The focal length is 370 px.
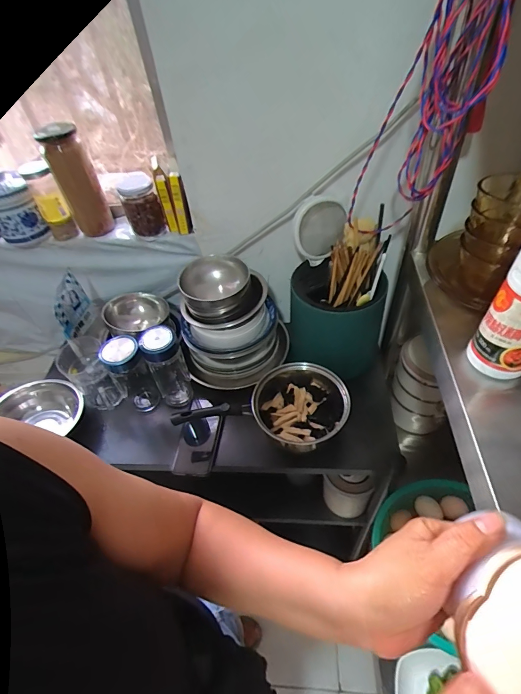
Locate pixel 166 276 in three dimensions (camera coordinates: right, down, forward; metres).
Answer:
(-0.213, -0.162, 0.853)

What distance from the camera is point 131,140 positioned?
3.010ft

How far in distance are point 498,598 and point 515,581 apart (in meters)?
0.012

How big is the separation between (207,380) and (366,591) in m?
0.578

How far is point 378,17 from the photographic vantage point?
49.5 cm

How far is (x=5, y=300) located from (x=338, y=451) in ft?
2.856

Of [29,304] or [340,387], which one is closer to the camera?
[340,387]

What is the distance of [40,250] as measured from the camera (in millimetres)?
831

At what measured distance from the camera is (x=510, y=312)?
40.0 centimetres

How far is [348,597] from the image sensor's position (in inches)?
10.04

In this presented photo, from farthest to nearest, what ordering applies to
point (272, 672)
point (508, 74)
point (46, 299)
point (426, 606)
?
1. point (272, 672)
2. point (46, 299)
3. point (508, 74)
4. point (426, 606)

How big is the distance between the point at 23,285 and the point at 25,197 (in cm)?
22.4

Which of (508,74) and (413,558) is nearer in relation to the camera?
(413,558)

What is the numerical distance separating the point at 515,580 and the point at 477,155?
0.657m

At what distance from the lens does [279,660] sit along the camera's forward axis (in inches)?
42.98

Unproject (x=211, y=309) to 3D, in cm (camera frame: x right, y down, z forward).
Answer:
(-9.0, -6.9, 68.4)

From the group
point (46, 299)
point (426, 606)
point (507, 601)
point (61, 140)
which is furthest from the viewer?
point (46, 299)

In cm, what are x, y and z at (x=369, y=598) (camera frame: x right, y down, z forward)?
(7.1, 16.5, 24.6)

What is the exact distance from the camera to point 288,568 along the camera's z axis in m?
0.297

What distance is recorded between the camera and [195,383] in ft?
2.567

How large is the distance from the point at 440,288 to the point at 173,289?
565mm

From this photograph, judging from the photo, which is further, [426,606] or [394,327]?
[394,327]

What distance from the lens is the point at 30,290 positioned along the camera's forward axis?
0.898m
